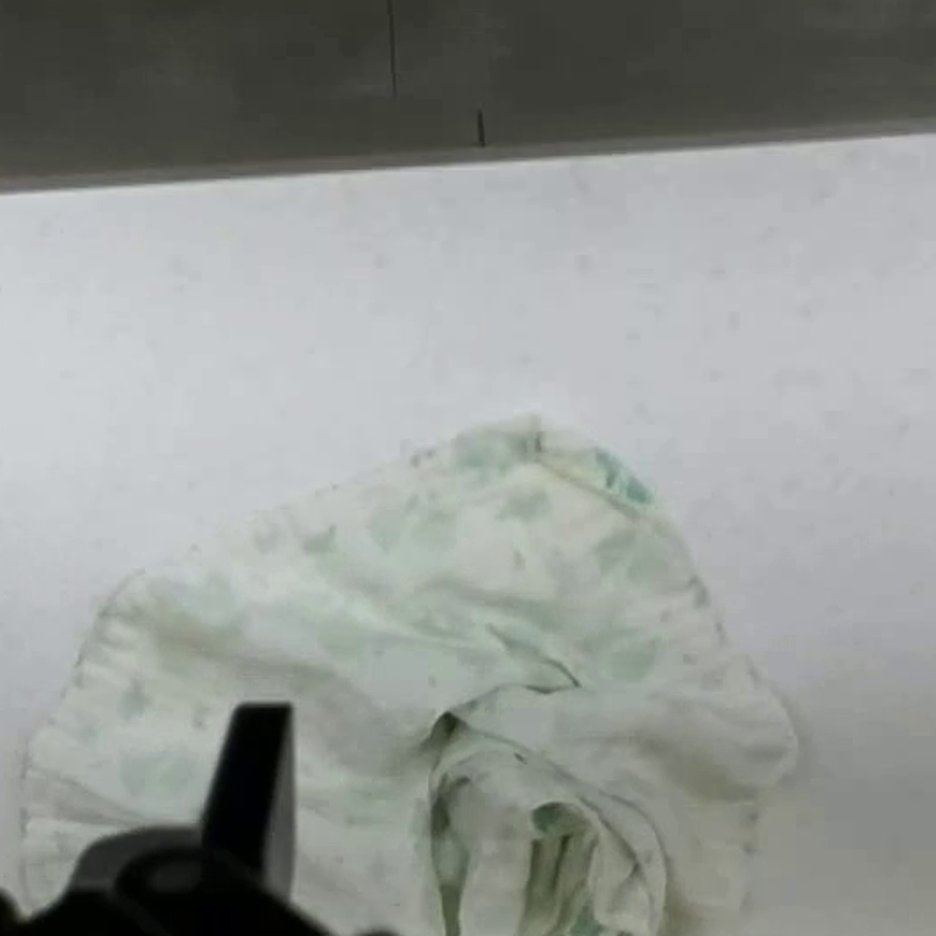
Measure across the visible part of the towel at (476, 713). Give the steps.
Real size ≈ 22.3 cm
Opposite edges: (98, 613), (772, 792)
Size in pixels = sqrt((772 - 98)^2 + (792 - 613)^2) = 697 px
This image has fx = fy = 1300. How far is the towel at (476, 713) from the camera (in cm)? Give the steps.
Distance = focal length * real size / size in pixels = 1300 * 22.3 / 697 = 41.6 cm
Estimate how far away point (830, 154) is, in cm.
34.1
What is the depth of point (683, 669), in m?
0.40
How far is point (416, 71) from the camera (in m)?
1.21
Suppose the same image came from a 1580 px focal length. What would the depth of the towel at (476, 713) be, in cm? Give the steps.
Distance = focal length * real size / size in pixels = 1580 * 22.3 / 697 = 50.6 cm
